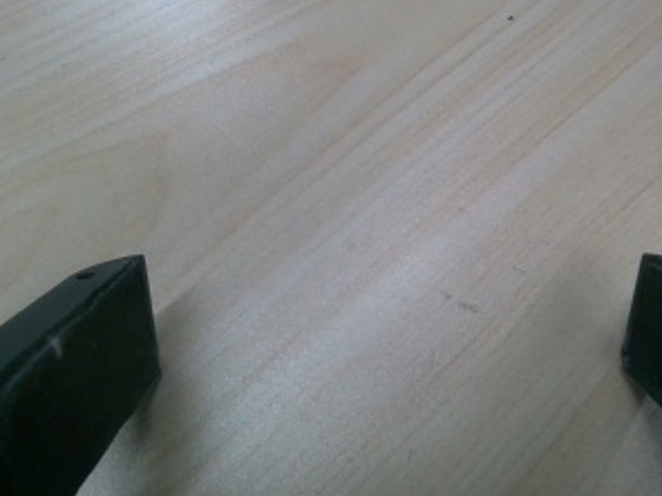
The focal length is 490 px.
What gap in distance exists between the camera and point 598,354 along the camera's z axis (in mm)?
97

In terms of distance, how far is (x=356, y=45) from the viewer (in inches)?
5.36

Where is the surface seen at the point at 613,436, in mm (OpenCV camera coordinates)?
(53, 36, 90)

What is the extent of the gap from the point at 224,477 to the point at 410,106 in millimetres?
96

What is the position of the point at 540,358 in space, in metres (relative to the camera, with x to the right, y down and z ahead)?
(0.042, 0.022, 0.097)

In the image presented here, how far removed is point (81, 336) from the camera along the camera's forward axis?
0.210ft

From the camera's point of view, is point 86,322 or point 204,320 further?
point 204,320

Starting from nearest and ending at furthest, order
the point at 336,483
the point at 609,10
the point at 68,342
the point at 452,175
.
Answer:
the point at 68,342 < the point at 336,483 < the point at 452,175 < the point at 609,10

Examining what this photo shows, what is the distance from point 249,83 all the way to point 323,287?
0.062 m

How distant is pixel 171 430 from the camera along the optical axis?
9.2 cm

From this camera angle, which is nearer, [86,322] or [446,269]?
[86,322]

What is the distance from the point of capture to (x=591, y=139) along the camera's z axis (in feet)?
0.396

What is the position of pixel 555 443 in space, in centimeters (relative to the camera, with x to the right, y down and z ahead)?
(4.2, 3.7, 9.0)

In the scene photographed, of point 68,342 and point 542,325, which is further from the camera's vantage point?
point 542,325

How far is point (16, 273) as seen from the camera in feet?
0.351

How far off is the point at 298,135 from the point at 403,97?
0.030 m

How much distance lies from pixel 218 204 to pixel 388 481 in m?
0.069

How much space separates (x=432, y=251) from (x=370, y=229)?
0.015 metres

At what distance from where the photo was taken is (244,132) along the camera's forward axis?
0.123 meters

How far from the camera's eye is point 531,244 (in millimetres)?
108

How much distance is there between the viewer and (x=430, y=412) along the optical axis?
0.304ft

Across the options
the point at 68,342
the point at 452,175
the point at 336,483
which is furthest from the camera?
the point at 452,175

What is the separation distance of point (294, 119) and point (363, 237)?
0.038 meters
